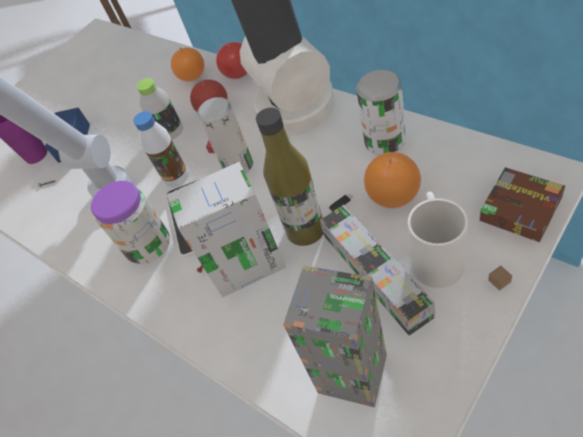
Q1. Along the viewing direction, how far away is the point at (276, 180) (m)? Answer in a sentence.
A1. The point at (276, 180) appears at a camera distance of 0.702 m.

Q2. Along the viewing direction, how far away is the bottle at (159, 107) (m)? Answer in a sentence.
A2. The bottle at (159, 107) appears at a camera distance of 0.957 m.

Q3. Along the viewing direction, how far away is the box at (338, 333) (m)? Answer in a sentence.
A3. The box at (338, 333) appears at a camera distance of 0.509 m.

Q4. Along the viewing direction, how far away is the cup at (22, 141) (m)? Answer in a sentence.
A4. The cup at (22, 141) appears at a camera distance of 1.009 m.

Q5. Along the viewing direction, how far away is the point at (119, 28) (m)? Answer in a sentence.
A5. The point at (119, 28) appears at a camera distance of 1.286 m.

